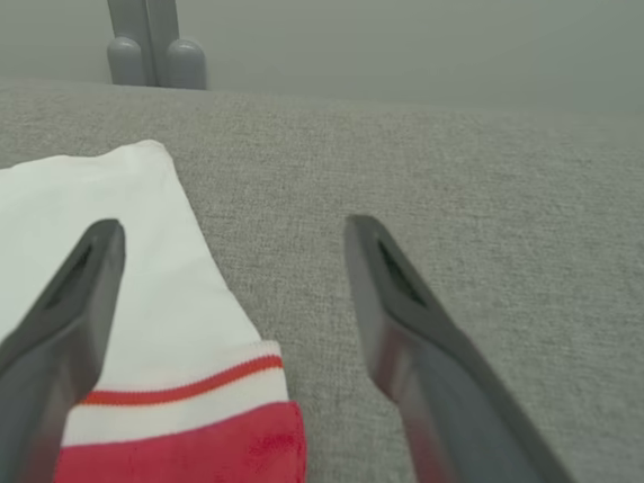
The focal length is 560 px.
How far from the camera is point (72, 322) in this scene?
0.08 meters

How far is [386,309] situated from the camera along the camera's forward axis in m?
0.09

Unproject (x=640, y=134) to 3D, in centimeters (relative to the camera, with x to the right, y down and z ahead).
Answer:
(13.8, -4.8, 27.1)

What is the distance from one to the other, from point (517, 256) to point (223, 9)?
16.62 inches

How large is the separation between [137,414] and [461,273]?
0.11 meters

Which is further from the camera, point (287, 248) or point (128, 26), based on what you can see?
point (128, 26)

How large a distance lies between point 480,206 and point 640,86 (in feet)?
1.38

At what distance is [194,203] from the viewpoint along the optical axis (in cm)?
20.5

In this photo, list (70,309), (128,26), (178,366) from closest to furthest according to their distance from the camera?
1. (70,309)
2. (178,366)
3. (128,26)

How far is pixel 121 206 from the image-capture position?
0.19 m

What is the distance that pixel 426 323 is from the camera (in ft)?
0.28

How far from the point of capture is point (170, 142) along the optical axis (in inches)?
9.18

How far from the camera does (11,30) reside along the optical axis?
0.54 metres

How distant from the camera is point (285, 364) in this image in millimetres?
161

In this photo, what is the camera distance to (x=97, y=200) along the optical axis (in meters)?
0.19

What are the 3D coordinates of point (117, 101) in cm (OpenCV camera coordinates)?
(-10.0, -6.9, 26.0)

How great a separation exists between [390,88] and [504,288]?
0.41 m

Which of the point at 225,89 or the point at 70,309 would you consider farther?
the point at 225,89

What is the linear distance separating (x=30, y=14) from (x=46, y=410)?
59.3cm

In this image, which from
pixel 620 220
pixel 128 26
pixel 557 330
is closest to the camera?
pixel 557 330

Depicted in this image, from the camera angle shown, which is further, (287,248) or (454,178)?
(454,178)

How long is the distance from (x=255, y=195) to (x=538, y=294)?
9.9cm

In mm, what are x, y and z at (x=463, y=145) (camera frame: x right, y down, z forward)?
(59, -42, 252)
